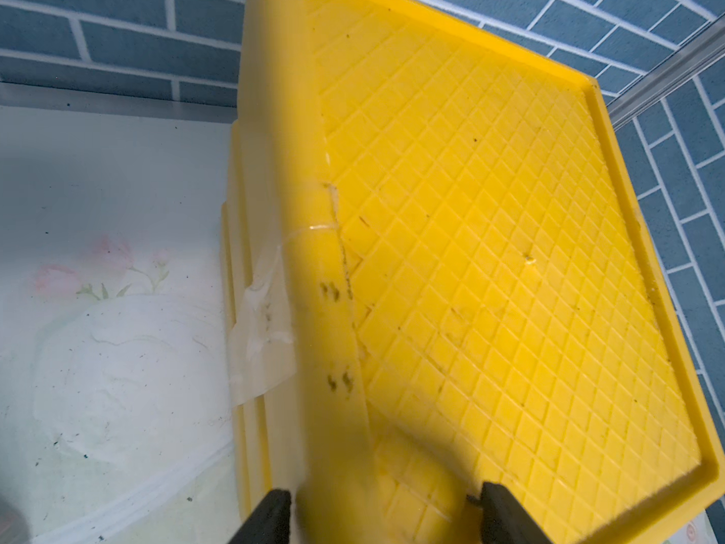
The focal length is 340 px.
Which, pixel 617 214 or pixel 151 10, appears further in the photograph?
pixel 151 10

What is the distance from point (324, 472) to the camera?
76mm

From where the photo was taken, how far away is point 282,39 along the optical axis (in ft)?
0.365

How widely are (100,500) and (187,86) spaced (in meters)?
0.326

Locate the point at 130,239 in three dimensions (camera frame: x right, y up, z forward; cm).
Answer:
(-18.3, 2.3, 28.8)

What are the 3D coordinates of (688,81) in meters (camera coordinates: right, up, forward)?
(0.489, 0.267, 0.502)

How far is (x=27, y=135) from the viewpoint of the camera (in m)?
0.284

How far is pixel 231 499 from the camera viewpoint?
0.253 meters

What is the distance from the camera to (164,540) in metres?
0.231

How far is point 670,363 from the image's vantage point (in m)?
0.149

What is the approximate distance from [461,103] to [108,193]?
285mm

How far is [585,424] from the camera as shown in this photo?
0.384ft

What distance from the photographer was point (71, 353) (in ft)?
0.818

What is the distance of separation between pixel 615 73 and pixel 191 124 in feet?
1.870

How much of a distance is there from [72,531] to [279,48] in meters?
0.287

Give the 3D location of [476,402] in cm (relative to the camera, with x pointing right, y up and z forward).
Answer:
(3.5, -3.8, 10.1)

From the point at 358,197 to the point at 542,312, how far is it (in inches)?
3.17

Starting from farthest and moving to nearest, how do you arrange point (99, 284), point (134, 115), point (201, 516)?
point (134, 115) → point (99, 284) → point (201, 516)

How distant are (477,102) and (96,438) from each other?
11.82 inches

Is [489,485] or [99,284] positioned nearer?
[489,485]

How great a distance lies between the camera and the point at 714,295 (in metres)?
0.489

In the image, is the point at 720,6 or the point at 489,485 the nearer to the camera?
the point at 489,485

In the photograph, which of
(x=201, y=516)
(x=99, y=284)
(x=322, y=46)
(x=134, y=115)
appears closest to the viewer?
(x=322, y=46)
